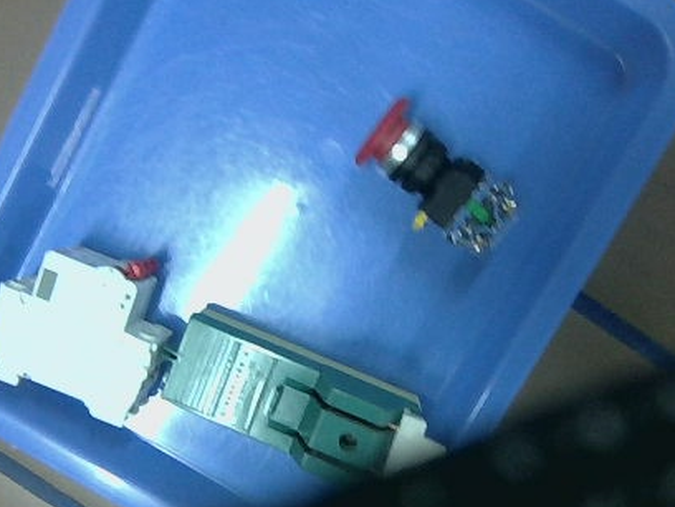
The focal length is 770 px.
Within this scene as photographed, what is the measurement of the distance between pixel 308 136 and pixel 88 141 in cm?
10.9

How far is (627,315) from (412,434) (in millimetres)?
129

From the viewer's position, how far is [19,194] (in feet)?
1.209

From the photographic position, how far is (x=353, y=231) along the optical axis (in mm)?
388

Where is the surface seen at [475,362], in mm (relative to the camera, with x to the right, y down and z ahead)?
(69, 54, 381)

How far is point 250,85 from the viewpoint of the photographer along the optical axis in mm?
385

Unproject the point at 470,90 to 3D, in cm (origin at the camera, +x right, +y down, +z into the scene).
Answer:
(6.5, -8.0, 38.1)

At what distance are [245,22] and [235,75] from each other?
2.6 cm

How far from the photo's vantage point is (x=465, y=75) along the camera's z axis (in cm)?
38.1

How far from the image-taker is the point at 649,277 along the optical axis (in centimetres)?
38.6

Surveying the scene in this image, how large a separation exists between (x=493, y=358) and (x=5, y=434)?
0.239m

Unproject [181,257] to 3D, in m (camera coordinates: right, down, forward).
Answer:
(-0.079, 0.002, 0.391)

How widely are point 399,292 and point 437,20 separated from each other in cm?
13.4

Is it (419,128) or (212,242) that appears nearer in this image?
(419,128)

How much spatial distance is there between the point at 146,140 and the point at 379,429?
18.3 centimetres

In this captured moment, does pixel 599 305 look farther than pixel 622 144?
Yes

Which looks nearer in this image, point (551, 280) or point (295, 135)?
point (551, 280)

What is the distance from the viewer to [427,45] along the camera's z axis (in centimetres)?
38.0

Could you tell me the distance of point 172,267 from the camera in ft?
1.284

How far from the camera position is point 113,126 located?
15.25 inches

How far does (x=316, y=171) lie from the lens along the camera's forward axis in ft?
1.270
